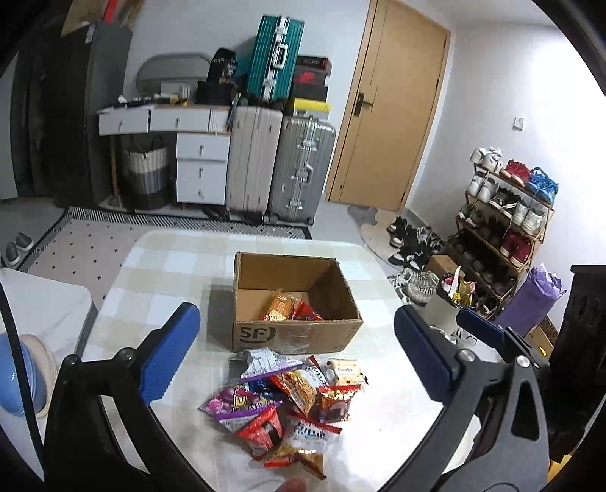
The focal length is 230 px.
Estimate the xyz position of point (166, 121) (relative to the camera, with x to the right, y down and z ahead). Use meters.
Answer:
(-0.960, -0.840, 1.348)

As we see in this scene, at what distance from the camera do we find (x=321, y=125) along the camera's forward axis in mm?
1550

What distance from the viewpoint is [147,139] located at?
4.977 feet

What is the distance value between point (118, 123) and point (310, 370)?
6.490 feet

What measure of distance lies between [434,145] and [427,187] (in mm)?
561

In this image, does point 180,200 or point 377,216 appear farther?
point 377,216

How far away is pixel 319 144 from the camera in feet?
5.254

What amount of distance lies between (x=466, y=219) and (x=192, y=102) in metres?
2.416

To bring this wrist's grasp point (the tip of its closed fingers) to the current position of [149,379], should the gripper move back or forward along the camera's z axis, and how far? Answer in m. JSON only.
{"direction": "back", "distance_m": 0.073}

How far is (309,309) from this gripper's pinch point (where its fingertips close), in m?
0.370

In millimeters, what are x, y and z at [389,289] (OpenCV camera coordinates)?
(262, 153, 616)

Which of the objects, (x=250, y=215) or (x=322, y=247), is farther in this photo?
(x=250, y=215)

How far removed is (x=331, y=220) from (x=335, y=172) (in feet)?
2.038

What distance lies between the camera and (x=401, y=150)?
245.0 centimetres

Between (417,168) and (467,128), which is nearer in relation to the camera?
(467,128)

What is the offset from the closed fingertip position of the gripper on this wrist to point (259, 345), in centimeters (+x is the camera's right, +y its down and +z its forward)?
(-7.1, 16.9, 26.3)

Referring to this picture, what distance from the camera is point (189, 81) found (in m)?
1.541

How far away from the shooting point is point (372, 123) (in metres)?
2.198

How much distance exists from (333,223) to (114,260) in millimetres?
1914

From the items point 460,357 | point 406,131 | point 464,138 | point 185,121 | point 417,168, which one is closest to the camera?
point 460,357

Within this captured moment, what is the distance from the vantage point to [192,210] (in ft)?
6.128

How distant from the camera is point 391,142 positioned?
93.46 inches

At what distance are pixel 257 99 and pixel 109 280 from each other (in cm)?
154.6

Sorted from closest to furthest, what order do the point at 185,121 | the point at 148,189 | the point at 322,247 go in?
the point at 322,247 < the point at 185,121 < the point at 148,189

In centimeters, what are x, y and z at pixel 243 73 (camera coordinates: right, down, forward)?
(-40.4, -121.5, 139.2)

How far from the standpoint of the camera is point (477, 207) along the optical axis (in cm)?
160.9

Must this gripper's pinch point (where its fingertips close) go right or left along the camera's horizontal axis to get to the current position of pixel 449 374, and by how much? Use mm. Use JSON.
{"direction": "right", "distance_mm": 53}
